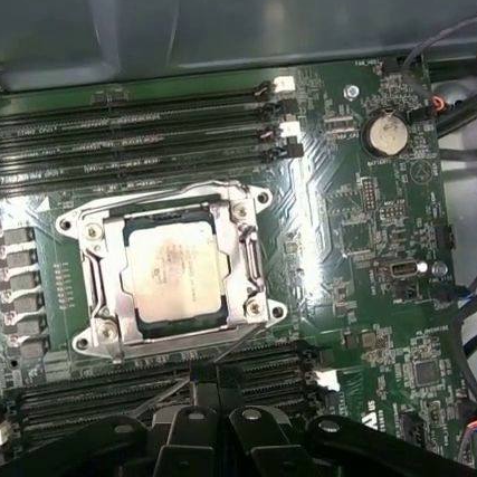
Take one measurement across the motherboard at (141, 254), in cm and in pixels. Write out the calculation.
Actual size ≈ 16.0 cm
Edge pixels: (135, 81), (148, 418)
Size in the image = √((148 − 135)² + (418 − 81)²) = 337 px
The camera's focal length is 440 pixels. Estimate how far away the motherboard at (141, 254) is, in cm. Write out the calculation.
Distance from the camera = focal length × actual size ÷ size in the image = 440 × 16.0 ÷ 337 = 20.9 cm
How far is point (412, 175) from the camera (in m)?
0.227
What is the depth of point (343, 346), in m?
0.223
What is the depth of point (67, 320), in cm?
20.8
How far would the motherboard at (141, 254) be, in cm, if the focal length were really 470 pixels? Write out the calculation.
Distance from the camera = focal length × actual size ÷ size in the image = 470 × 16.0 ÷ 337 = 22.3 cm
